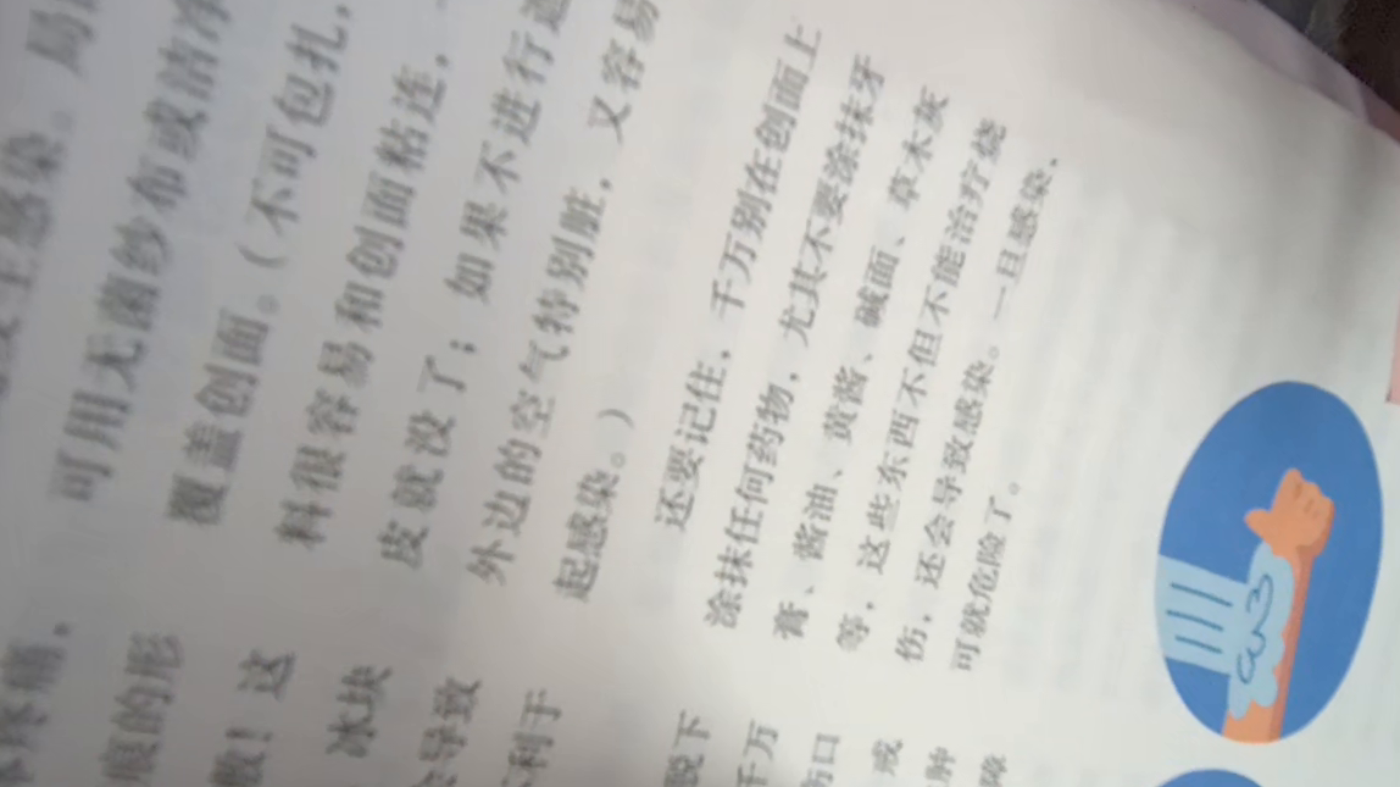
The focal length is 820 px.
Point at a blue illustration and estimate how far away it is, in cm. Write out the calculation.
Position in the image: (1268, 539)
Opposite edges: (1235, 738), (1300, 384)
Size in the image = sqrt((1300 - 1235)**2 + (738 - 384)**2) = 360 px
Real size ~ 5.1 cm
Distance from the camera = focal length * real size / size in the image = 820 * 5.1 / 360 = 11.6 cm
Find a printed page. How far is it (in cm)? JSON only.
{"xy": [521, 356], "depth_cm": 8.1}
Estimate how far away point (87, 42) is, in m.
0.068
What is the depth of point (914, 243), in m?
0.094
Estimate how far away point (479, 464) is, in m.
0.082
